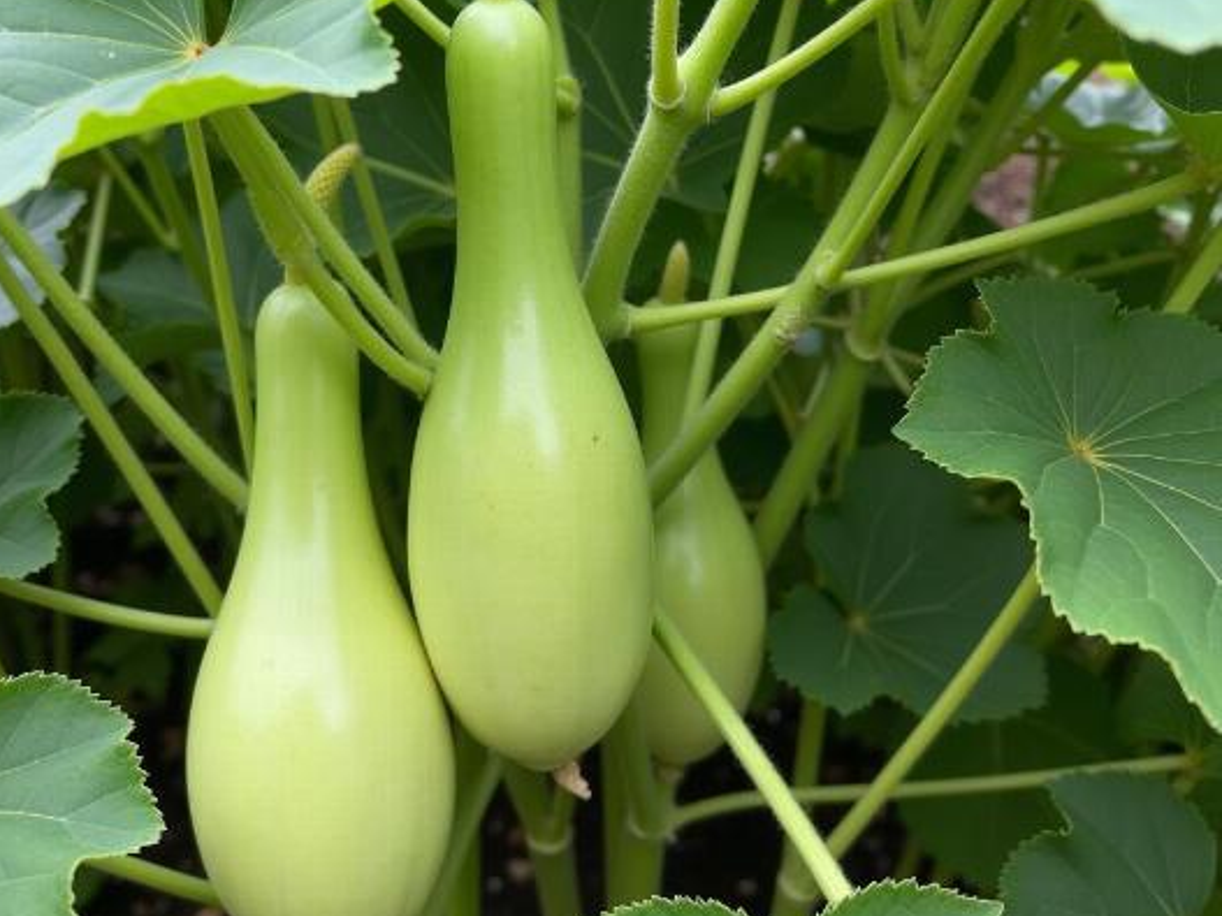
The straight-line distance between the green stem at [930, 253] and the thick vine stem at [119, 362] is 32.4 centimetres.
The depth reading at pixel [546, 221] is 82.4 centimetres.
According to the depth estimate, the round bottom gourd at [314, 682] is 81.3 centimetres from the camera.
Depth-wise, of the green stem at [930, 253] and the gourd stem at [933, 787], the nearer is the green stem.
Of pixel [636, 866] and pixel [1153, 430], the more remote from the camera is pixel [636, 866].
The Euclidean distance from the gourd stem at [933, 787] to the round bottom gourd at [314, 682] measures 32.9 centimetres.
